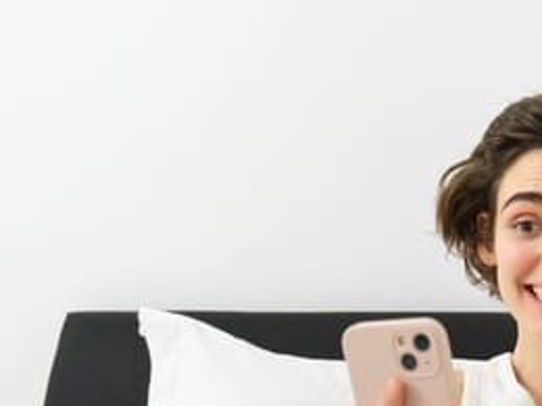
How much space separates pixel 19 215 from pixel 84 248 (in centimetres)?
10

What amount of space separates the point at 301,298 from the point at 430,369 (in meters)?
0.82

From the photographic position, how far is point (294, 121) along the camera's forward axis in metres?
1.83

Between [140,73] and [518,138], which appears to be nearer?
[518,138]

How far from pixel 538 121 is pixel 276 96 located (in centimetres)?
57

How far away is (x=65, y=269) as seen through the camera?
187 cm

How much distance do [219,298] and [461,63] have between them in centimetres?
46

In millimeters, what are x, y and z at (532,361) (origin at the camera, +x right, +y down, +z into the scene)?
(280, 170, 1395)

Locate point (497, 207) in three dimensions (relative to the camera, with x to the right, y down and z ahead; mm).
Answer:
(237, 4, 1375)

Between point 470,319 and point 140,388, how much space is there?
418 mm

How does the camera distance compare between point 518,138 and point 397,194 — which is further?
point 397,194

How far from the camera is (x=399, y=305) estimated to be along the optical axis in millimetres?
1792

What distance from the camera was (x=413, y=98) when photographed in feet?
5.90

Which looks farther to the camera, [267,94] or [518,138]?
[267,94]

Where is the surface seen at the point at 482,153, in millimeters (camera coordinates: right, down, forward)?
(225, -54, 1399)

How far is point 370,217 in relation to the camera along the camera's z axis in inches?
71.0

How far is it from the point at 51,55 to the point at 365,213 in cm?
48

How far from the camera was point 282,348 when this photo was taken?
1662 mm

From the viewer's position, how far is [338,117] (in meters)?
1.82

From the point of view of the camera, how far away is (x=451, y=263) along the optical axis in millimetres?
1767

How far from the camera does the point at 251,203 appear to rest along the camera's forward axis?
184cm
